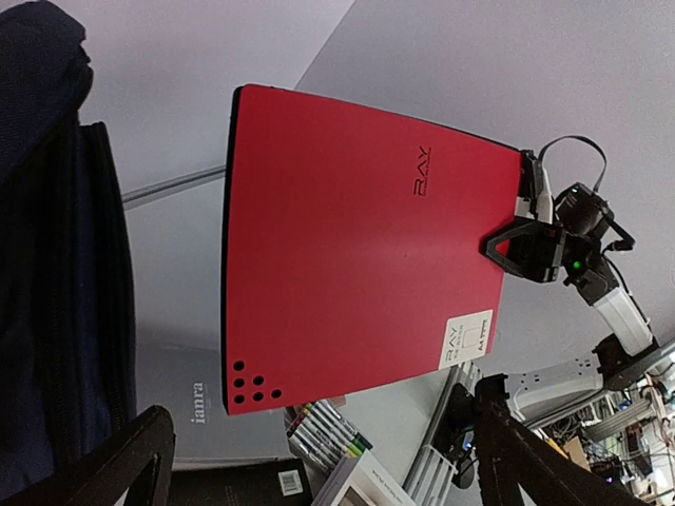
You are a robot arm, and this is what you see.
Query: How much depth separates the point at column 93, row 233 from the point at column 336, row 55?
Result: Approx. 23.3 inches.
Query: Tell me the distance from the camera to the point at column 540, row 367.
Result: Approx. 29.2 inches.
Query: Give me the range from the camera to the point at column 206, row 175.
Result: Approx. 30.7 inches.
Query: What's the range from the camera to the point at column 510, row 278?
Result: Approx. 28.1 inches.
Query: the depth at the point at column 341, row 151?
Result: Approx. 9.5 inches.
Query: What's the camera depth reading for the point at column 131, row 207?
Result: Approx. 23.5 inches.
